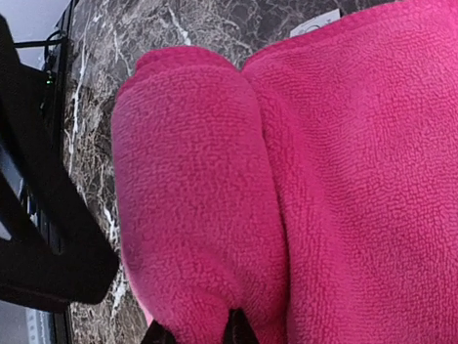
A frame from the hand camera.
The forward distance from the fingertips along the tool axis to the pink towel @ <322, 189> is 0.019 metres.
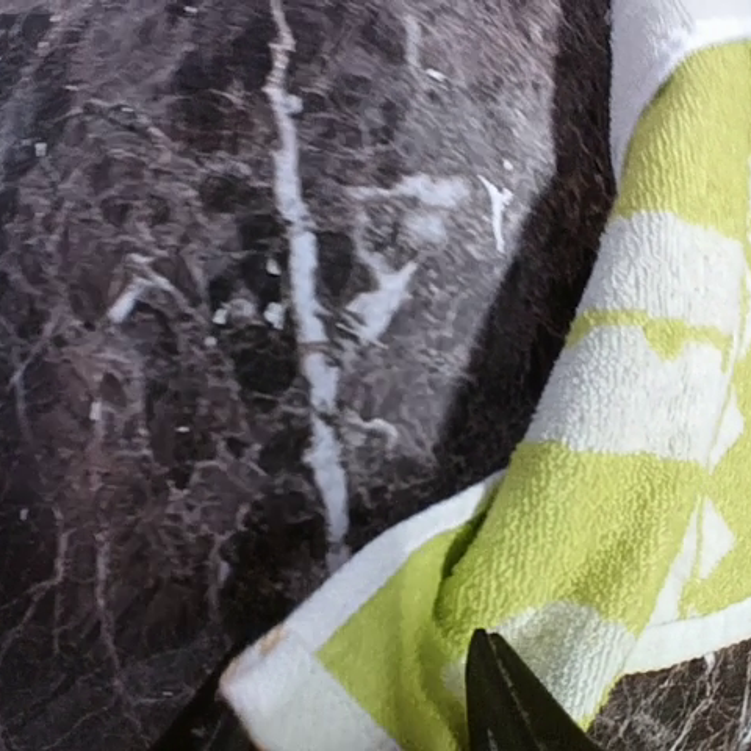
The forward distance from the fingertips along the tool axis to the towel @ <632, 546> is 0.013 metres.
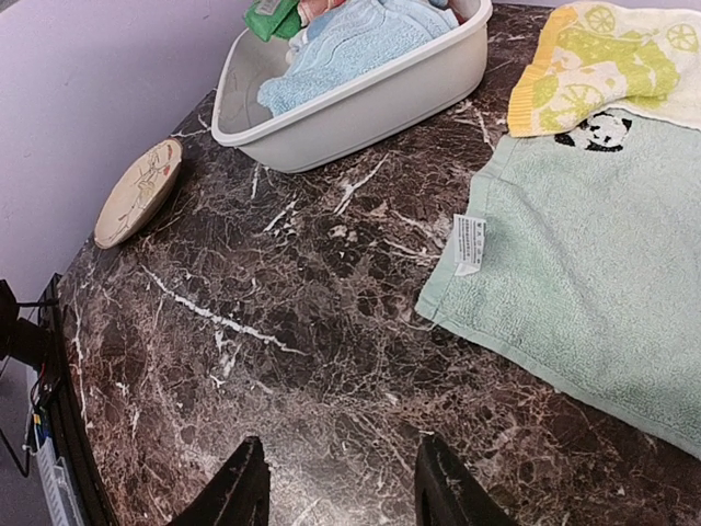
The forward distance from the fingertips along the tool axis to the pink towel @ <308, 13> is 0.357 metres.
